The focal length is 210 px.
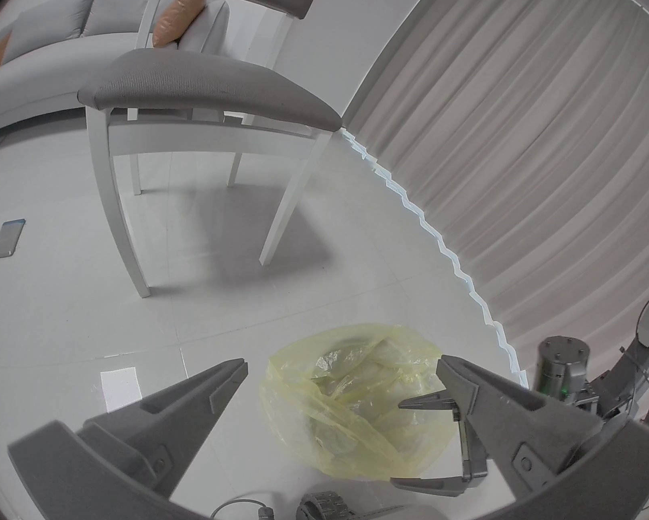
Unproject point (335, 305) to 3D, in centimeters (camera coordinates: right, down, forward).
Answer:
(3.3, 14.2, 64.2)

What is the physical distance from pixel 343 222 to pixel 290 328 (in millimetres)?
564

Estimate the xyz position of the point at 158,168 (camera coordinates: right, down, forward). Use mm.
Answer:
(-635, -344, 631)

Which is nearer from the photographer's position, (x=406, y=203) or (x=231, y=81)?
(x=231, y=81)

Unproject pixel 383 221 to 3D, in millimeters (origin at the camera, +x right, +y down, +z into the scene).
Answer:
(331, -214, 1131)

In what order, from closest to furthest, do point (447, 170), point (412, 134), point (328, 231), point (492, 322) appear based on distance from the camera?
point (328, 231) → point (492, 322) → point (447, 170) → point (412, 134)

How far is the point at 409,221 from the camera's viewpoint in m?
1.32

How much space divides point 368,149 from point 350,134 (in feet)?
1.13

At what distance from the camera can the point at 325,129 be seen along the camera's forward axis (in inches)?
11.95

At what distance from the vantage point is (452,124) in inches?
45.65

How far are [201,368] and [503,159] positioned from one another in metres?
1.70

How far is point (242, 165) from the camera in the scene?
33.98 inches

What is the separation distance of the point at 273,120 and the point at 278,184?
0.65 m

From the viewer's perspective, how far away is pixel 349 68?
1496mm

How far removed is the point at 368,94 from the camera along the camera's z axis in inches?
64.76

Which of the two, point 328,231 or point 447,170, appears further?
point 447,170

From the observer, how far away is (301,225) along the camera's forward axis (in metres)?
0.80

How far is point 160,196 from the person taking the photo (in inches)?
22.60

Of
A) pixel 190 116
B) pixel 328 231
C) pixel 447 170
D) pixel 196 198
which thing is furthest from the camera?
pixel 447 170

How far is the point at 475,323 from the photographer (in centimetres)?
97.9

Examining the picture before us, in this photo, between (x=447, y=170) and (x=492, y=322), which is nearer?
(x=492, y=322)

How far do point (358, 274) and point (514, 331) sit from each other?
115.2cm

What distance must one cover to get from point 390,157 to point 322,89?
929 mm
